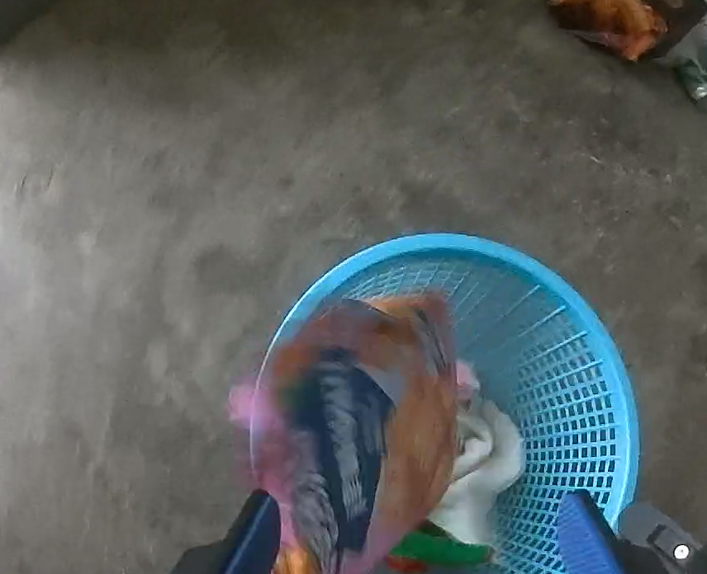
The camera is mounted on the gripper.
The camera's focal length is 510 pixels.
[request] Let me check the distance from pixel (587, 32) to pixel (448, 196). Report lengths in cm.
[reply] 49.5
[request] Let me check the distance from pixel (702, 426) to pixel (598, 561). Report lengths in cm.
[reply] 64.4
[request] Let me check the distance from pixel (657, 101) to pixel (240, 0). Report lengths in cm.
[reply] 71.9
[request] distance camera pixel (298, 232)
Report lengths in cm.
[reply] 52.9
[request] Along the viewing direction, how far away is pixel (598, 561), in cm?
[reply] 8.1
